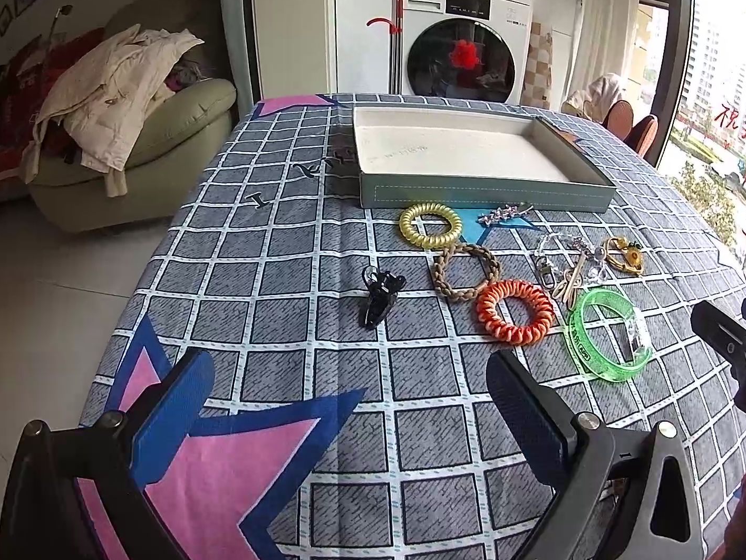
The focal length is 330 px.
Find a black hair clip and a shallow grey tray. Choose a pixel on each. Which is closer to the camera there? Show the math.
Black hair clip: at (381, 285), depth ~ 19.4 cm
Shallow grey tray: at (460, 158), depth ~ 35.5 cm
Comparison: 19.4 < 35.5
Answer: black hair clip
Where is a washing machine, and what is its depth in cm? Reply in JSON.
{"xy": [466, 35], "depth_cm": 107.2}
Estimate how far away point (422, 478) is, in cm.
12.7
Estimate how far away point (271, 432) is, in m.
0.148
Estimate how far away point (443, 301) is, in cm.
20.9
